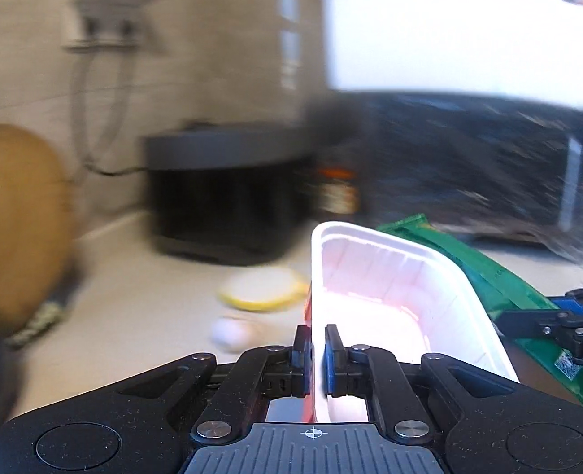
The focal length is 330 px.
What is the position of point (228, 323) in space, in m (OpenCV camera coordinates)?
(-0.076, 0.101, 0.380)

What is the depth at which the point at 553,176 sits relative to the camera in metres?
0.402

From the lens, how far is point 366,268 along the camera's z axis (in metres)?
0.222

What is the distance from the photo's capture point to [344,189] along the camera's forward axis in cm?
66.1

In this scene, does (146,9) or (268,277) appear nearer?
(268,277)

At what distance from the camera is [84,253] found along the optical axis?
0.573m

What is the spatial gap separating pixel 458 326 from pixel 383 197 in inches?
16.08

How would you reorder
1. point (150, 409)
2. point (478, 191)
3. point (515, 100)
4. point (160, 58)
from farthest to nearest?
point (160, 58) → point (478, 191) → point (515, 100) → point (150, 409)

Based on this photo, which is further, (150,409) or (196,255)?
(196,255)

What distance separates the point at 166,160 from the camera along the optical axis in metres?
0.518

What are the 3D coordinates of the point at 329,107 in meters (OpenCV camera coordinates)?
(0.090, -0.322, 0.783)

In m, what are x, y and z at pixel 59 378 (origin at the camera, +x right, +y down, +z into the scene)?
(-0.295, 0.171, 0.316)

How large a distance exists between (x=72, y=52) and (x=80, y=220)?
336 millimetres

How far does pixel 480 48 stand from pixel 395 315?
426 millimetres

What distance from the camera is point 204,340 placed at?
0.390m

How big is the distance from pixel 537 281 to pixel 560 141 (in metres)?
0.228

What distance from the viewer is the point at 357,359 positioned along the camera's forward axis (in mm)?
103

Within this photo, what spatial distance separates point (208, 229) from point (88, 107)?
37.1 cm

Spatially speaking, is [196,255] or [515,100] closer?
[515,100]

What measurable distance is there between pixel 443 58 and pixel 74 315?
70.0 centimetres

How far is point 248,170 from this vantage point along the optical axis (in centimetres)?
48.5

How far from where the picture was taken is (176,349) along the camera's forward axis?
373mm

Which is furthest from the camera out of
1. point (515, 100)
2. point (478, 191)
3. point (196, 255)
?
point (196, 255)
